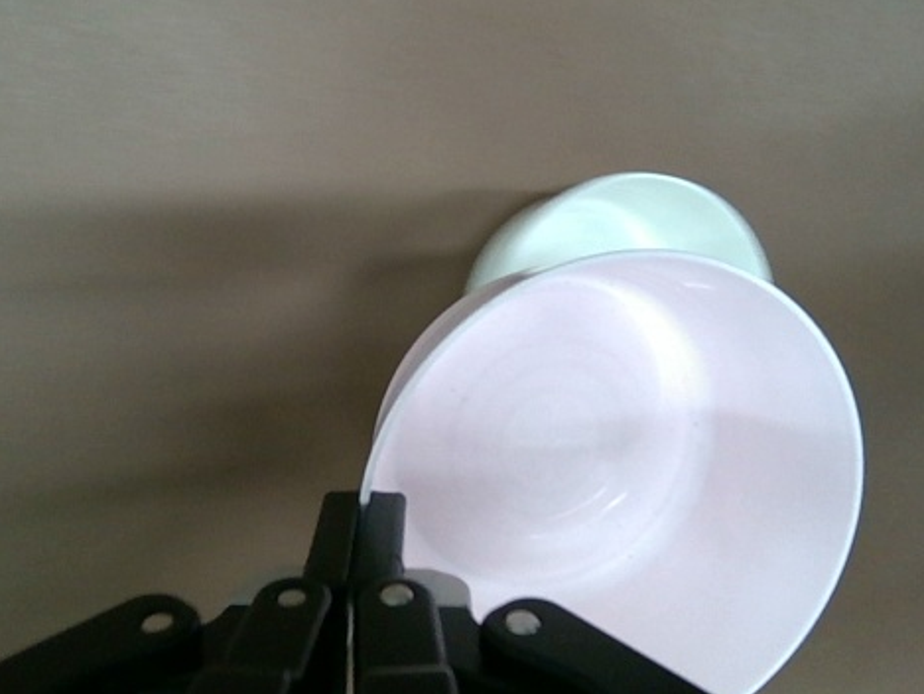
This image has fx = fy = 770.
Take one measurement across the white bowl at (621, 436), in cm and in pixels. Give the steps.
Physical size: about 10.7 cm
Edges: (403, 371), (854, 527)
Size in pixels = sqrt((854 - 403)^2 + (527 - 371)^2) = 477 px
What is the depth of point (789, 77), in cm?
32.6
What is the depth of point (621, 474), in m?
0.209
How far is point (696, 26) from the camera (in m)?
0.310
